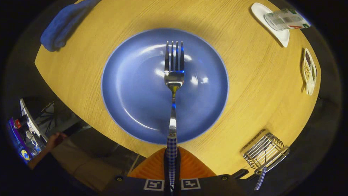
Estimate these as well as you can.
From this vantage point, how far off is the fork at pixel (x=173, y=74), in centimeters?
15.3 cm
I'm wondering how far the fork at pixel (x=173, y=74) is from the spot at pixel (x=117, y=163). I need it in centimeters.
34.6 cm
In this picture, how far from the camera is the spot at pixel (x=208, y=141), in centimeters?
21.5 cm
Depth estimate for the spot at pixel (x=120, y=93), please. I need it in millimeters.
181 mm
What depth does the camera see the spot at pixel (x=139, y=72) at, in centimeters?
17.5 cm
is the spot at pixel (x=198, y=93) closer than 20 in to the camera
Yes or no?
yes
